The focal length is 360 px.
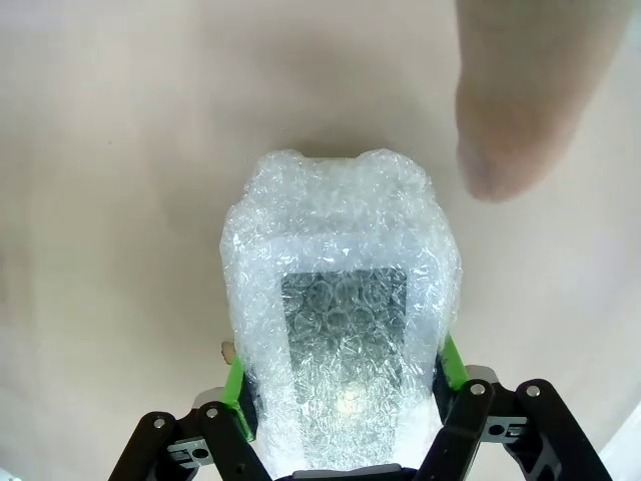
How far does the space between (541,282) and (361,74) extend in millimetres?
141

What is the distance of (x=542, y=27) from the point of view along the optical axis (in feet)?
0.417

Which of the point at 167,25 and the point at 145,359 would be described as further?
the point at 145,359

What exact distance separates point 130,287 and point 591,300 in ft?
0.867

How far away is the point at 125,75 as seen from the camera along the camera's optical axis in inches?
5.26

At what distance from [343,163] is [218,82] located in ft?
0.235

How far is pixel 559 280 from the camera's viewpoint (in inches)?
6.73

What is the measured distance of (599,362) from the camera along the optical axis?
194 millimetres

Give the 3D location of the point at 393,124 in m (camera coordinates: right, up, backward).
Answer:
(0.031, 0.050, -0.145)

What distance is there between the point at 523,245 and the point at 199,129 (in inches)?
6.41

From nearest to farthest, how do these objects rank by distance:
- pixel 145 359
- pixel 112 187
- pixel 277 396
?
pixel 277 396 → pixel 112 187 → pixel 145 359

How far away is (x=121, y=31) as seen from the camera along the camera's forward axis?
12.6 cm

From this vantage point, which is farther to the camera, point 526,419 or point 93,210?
point 93,210

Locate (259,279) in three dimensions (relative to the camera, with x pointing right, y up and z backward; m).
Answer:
(-0.018, -0.010, -0.105)

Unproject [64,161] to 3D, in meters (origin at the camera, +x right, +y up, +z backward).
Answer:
(-0.127, 0.041, -0.145)

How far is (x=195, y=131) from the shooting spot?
0.472ft

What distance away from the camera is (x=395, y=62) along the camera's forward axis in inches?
5.34

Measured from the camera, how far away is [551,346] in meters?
0.186

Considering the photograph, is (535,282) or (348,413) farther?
(535,282)

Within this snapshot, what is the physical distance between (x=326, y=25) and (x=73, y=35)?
12.2 cm

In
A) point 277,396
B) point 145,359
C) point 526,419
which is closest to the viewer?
point 526,419

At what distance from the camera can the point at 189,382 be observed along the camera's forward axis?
189 millimetres

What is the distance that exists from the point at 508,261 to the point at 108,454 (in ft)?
1.024
